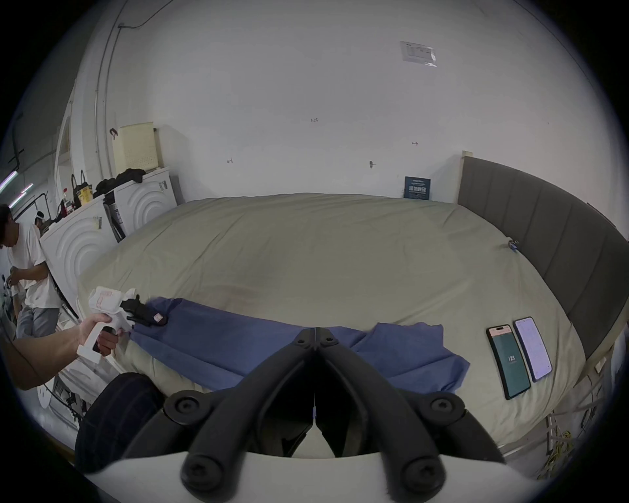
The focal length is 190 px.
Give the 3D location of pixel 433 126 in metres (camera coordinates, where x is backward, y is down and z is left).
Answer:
(-0.812, -0.763, -0.725)

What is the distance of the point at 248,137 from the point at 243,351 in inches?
50.72

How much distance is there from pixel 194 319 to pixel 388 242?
0.561m

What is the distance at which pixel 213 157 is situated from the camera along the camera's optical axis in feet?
3.863

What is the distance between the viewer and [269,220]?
0.764 metres

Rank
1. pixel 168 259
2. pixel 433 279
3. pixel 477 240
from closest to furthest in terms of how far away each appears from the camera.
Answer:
pixel 433 279 < pixel 477 240 < pixel 168 259

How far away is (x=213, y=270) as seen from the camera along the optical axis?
0.481m

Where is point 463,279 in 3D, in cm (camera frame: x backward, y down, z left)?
(-37.6, 7.1, -38.4)

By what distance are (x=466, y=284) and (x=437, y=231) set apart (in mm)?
288

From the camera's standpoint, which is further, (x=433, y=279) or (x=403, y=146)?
(x=403, y=146)

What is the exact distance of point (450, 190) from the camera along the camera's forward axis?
0.988 m

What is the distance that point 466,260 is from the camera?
0.430 metres

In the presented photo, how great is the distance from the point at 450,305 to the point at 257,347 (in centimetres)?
39.5

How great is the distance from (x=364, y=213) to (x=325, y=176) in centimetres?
50.1

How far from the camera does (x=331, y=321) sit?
0.335m

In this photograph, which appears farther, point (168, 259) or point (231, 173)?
point (231, 173)

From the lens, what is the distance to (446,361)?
201 mm

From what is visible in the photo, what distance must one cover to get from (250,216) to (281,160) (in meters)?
0.543

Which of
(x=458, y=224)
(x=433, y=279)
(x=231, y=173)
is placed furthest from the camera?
(x=231, y=173)

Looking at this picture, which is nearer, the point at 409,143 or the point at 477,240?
the point at 477,240

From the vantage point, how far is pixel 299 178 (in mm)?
1171

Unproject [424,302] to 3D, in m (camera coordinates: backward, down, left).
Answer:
(-0.347, 0.108, -0.237)

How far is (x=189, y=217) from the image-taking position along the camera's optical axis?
91.1cm
